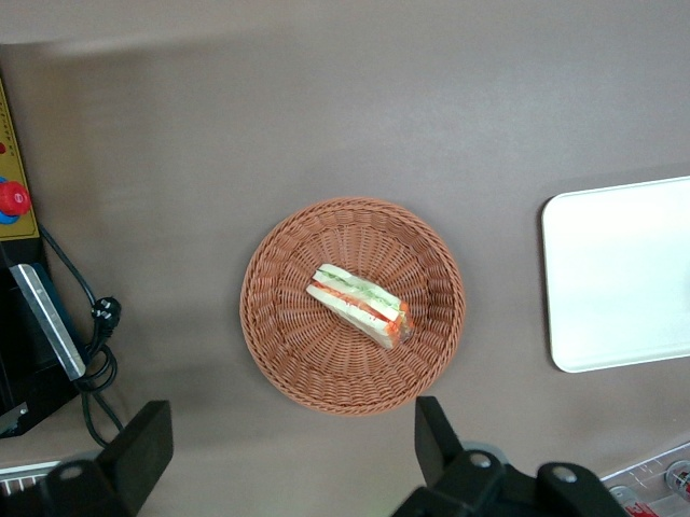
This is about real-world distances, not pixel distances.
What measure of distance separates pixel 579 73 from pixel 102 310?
730 millimetres

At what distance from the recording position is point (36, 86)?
0.553 meters

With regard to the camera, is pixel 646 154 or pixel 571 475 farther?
pixel 646 154

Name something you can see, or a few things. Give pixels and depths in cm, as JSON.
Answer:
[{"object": "basket", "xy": [281, 344], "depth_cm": 58.9}, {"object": "sandwich", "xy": [360, 305], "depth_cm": 50.5}]

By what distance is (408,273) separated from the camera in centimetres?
58.6

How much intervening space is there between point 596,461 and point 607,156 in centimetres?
46.5

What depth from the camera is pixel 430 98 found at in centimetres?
56.7

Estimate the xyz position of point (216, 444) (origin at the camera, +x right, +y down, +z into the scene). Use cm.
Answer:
(-19.9, 27.3, 62.9)

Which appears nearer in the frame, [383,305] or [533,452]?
[383,305]

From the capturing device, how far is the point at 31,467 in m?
0.623

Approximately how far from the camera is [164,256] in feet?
1.929

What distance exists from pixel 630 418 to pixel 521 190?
39.5 cm

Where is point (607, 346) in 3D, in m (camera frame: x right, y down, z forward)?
(0.388, 0.123, 0.621)

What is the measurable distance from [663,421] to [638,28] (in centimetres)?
57.5

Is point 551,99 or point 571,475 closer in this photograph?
point 571,475

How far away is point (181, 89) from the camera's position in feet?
1.830

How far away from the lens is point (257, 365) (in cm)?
61.3

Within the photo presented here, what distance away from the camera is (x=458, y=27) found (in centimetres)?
55.6
